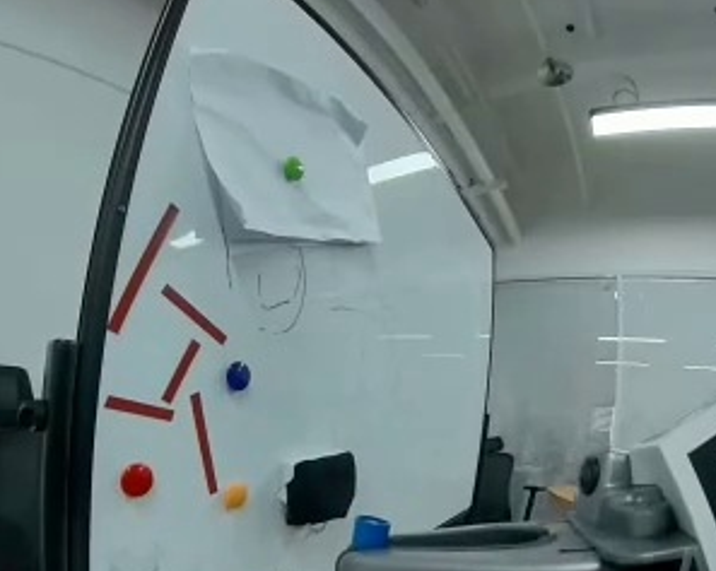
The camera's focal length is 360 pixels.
Could you estimate how far pixel [536, 444] is from the camera? Use inches.
109 in

In terms of distance from the camera, by what margin does pixel [449, 102] exceed pixel [415, 201]? Use inches.
51 in

I need the depth offset of pixel [95, 285] relative to pixel [490, 552], please. Use inches.
5 in

Pick the nearer of pixel [145, 401] and pixel [507, 290].
pixel [145, 401]

